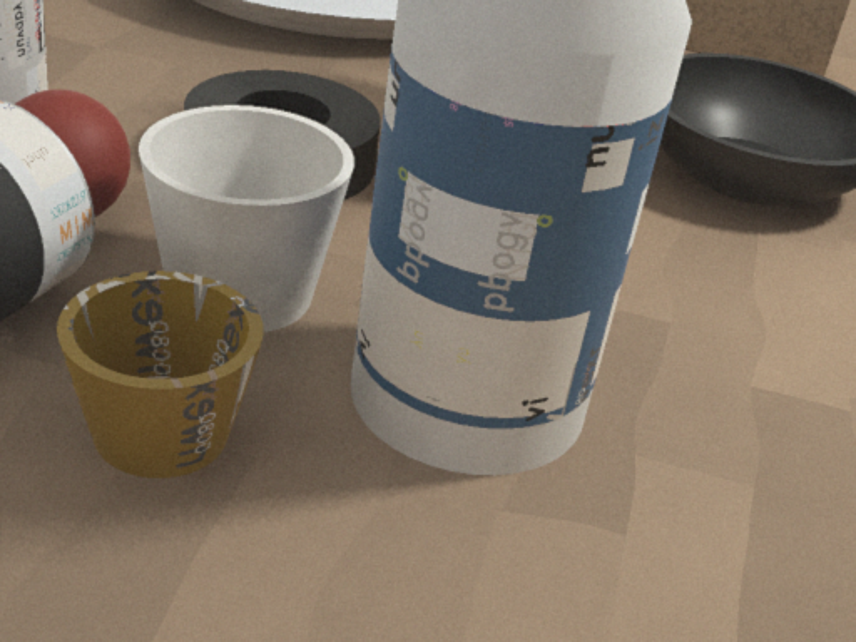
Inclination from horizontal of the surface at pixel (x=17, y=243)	75°
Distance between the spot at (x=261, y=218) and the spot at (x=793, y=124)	26.0 cm
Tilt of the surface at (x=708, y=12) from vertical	0°
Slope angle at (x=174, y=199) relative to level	81°
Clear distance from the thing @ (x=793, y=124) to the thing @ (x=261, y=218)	13.8 cm
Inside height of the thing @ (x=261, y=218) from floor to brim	4.3 cm
